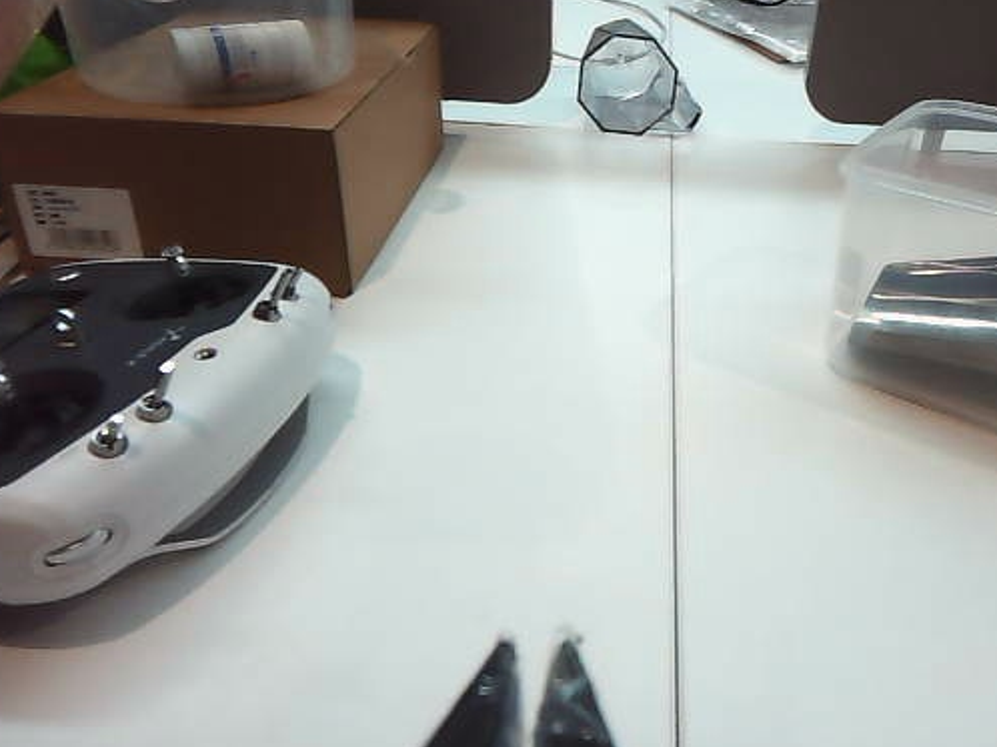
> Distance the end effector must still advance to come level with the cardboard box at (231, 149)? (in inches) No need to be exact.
~14 in
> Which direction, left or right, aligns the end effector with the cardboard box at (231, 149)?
left
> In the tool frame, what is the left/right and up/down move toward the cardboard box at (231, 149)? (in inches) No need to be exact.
7 in left, then 3 in down
